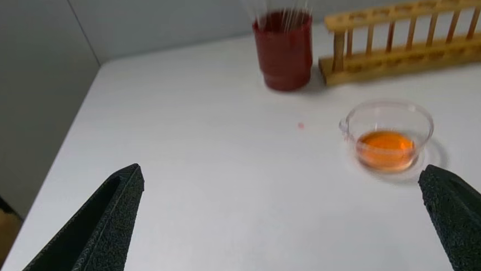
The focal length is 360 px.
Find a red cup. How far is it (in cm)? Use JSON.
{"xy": [284, 48], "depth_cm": 46.8}
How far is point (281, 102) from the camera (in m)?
0.50
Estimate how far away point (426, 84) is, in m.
0.47
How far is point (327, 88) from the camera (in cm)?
50.1
